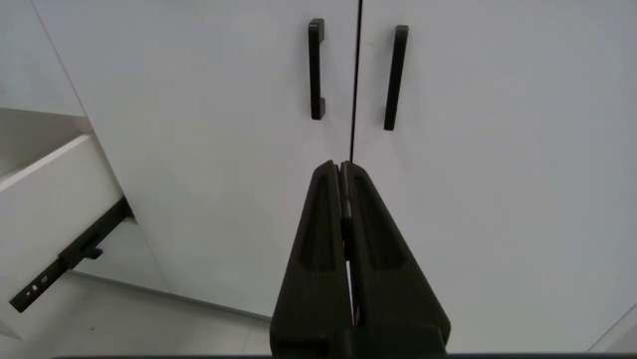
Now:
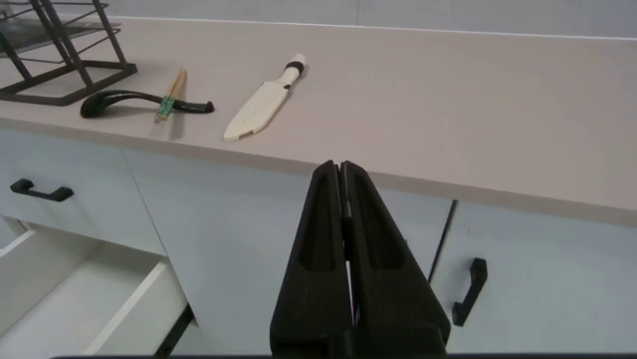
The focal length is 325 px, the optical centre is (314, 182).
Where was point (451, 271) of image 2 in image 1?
[376, 57]
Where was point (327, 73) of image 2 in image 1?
out of view
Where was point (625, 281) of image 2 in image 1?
[563, 24]
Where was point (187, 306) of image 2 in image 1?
[122, 198]
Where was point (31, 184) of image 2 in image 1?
out of view
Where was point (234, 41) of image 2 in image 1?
out of view
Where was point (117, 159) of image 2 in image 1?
out of view
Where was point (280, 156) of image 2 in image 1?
out of view
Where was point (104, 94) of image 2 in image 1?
out of view
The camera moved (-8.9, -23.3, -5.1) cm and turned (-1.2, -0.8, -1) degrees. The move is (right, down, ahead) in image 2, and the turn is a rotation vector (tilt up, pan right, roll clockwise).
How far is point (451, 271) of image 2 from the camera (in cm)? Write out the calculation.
In image 1: (376, 57)
Lens distortion: small
With the camera's turn undone = (376, 57) rotated by (1.2, 0.8, 1) degrees = (384, 50)
Disparity in y = 50 - 271 = -221 px
Pixels from centre = 50 - 182 = -132 px
Depth = (focal length * move down - pixels from centre * move ahead) / disparity = (325 * (-23.3) - (-132) * (-5.1)) / (-221) = (-7572.5 - 673.2) / (-221) = -8245.7 / (-221) = 37.3 cm
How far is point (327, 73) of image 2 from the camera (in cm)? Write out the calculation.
In image 1: out of view, so can't triangulate
Depth ≈ 51.6 cm
